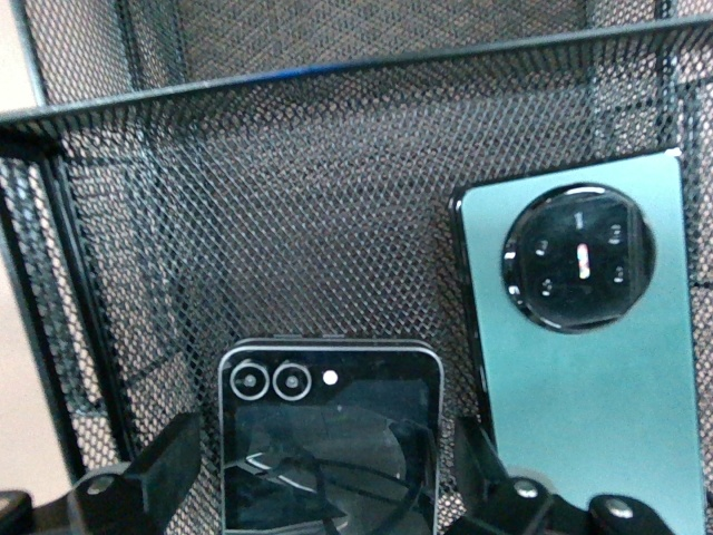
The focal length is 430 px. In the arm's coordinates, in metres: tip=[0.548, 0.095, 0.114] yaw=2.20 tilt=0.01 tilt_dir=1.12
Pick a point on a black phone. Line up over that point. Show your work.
Black phone: pixel (330, 420)
Going straight down, the gripper lands at: (330, 426)
Error right in the picture: about 0.001 m
Error up in the picture: about 0.012 m
Picture right, in the arm's axes = (cos(yaw), sin(yaw)) = (cos(2.20), sin(2.20)) = (-0.589, 0.808)
Picture up, in the arm's axes = (-sin(yaw), cos(yaw)) = (-0.808, -0.589)
Move = error right * picture right + error up * picture up = 0.001 * (-0.589, 0.808) + 0.012 * (-0.808, -0.589) = (-0.010, -0.006) m
Target = tip + move = (0.548, 0.095) + (-0.010, -0.006) = (0.538, 0.089) m
Distance to move = sqrt((-0.010)^2 + (-0.006)^2) = 0.012 m
Lined up already (within 0.02 m)? 0.012 < 0.02, so yes
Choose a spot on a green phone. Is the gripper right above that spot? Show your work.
Green phone: pixel (573, 253)
Going straight down, the gripper lands at: (330, 426)
Error right in the picture: about 0.077 m
Error up in the picture: about 0.067 m
Picture right, in the arm's axes = (cos(yaw), sin(yaw)) = (cos(2.20), sin(2.20)) = (-0.589, 0.808)
Picture up, in the arm's axes = (-sin(yaw), cos(yaw)) = (-0.808, -0.589)
Move = error right * picture right + error up * picture up = 0.077 * (-0.589, 0.808) + 0.067 * (-0.808, -0.589) = (-0.099, 0.023) m
Target = tip + move = (0.548, 0.095) + (-0.099, 0.023) = (0.449, 0.118) m
Distance to move = sqrt((-0.099)^2 + 0.023^2) = 0.102 m
Lined up (within 0.02 m)? 0.102 >= 0.02, so no
